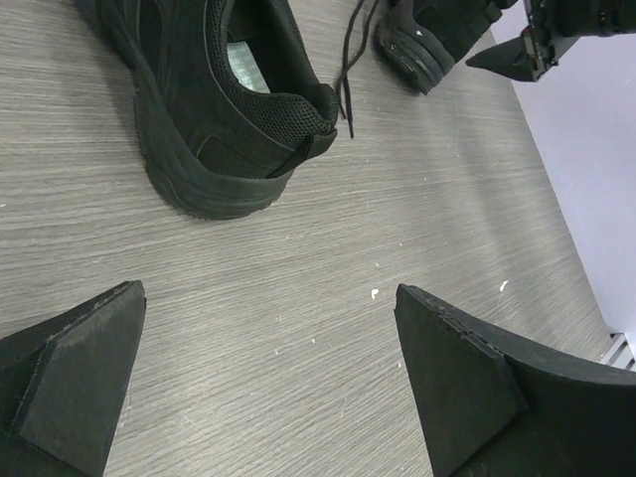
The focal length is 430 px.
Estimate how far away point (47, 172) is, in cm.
23.5
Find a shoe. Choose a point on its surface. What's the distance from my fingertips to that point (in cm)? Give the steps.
Where the fingertips would meet: pixel (267, 292), depth ≈ 14.9 cm
Shoe: pixel (237, 108), depth ≈ 21.0 cm
Forward = object depth - fingertip depth = 21.0 - 14.9 = 6.1 cm
Right of the fingertips ≈ -1.6 cm
Down from the fingertips ≈ -8.2 cm
Distance = √(forward² + right² + down²) = √(6.1² + (-1.6)² + (-8.2)²) = 10.3 cm
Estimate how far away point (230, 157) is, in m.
0.228
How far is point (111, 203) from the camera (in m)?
0.252
